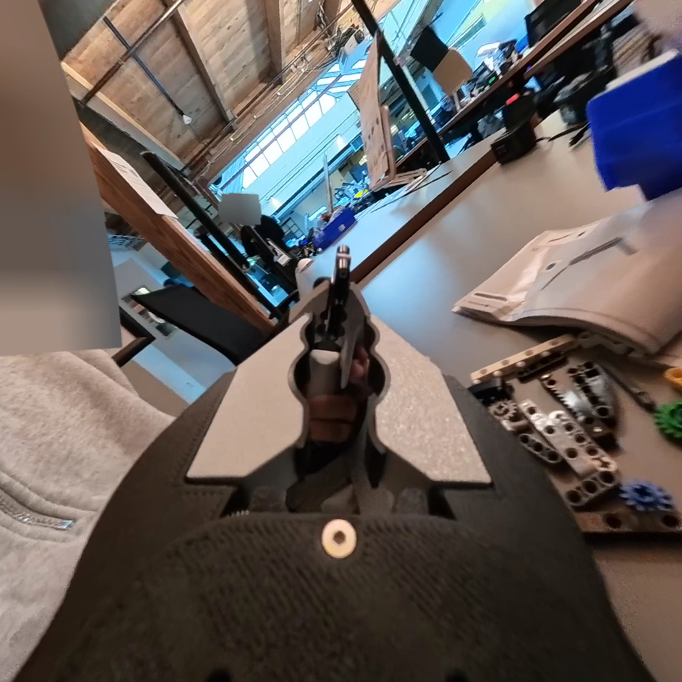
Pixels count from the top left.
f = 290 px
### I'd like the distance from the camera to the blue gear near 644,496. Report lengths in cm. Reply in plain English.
About 11.4 cm.

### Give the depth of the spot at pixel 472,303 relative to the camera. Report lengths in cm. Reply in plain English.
Around 28.5 cm.

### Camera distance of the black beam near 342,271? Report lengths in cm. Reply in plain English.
Its depth is about 14.6 cm.

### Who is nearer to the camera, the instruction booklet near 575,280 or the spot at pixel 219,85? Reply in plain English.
the instruction booklet near 575,280

